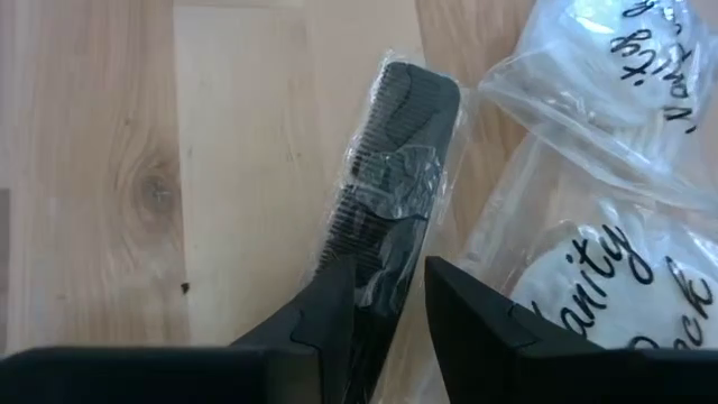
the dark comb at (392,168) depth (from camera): 0.120 metres
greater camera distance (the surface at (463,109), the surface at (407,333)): the surface at (463,109)
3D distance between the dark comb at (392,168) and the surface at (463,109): 0.040 metres
